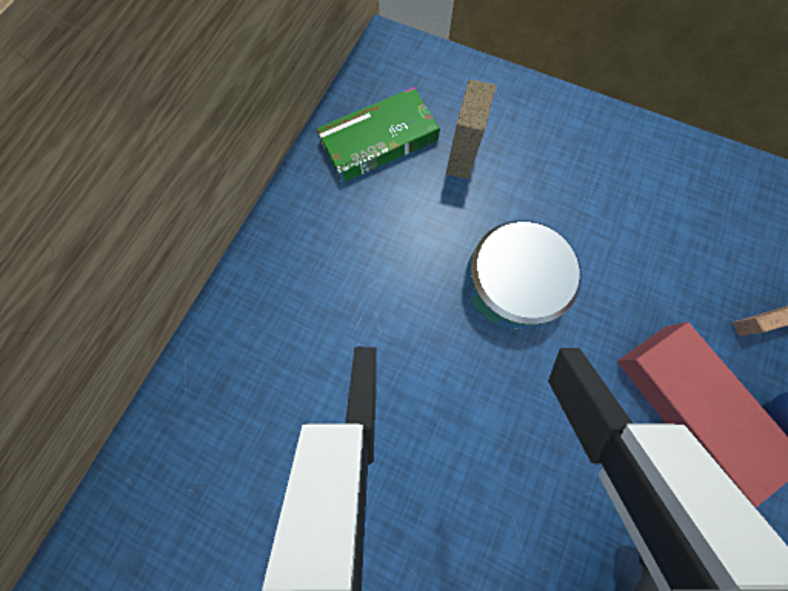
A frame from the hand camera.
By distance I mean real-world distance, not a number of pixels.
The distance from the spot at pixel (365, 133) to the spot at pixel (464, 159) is 9 cm.
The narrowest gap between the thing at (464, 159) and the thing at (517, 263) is 6 cm.
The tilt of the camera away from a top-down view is 14 degrees.
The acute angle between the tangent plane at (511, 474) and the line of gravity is 90 degrees.
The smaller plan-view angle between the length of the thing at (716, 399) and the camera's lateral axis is 58 degrees.
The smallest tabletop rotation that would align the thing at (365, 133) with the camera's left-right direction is 26 degrees.
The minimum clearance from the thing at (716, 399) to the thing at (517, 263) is 6 cm.
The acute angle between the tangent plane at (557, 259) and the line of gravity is 90 degrees.
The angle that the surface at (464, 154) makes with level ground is 90 degrees.
